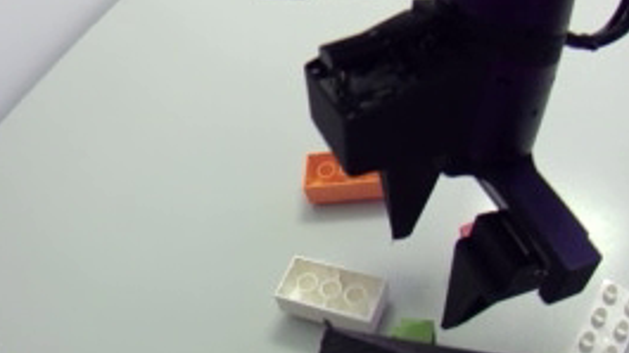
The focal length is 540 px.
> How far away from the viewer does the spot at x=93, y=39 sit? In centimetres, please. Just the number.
65.4
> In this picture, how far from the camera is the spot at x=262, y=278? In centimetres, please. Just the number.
36.4
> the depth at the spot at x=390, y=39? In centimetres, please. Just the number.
18.8
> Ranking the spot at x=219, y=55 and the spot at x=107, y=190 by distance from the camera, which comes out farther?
spot at x=219, y=55
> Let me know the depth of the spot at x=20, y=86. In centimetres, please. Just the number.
62.9
